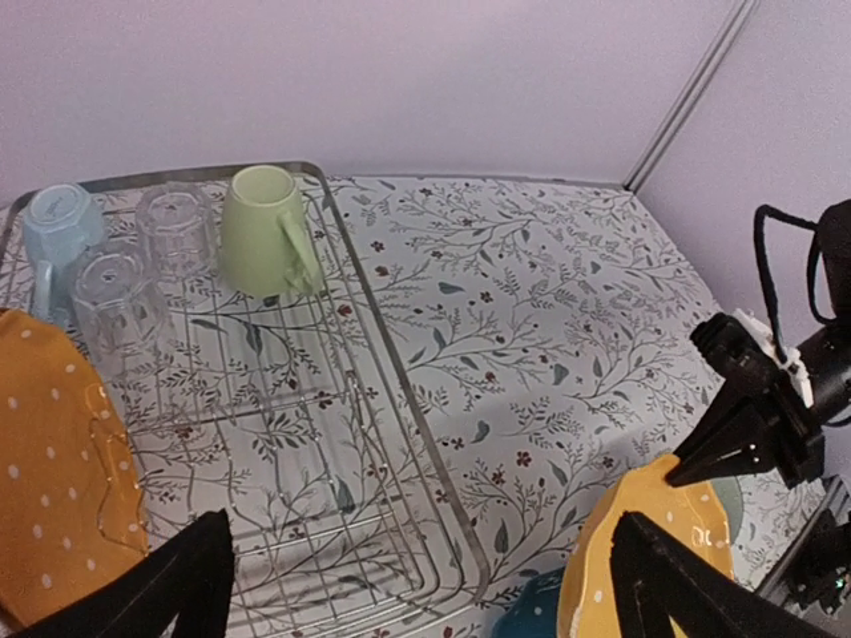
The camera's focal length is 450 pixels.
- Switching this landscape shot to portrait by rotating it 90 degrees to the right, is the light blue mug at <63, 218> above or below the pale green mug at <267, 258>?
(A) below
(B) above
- B
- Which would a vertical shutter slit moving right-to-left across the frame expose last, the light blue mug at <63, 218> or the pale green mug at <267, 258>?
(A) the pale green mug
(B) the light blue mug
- B
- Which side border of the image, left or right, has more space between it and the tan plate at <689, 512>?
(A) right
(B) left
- B
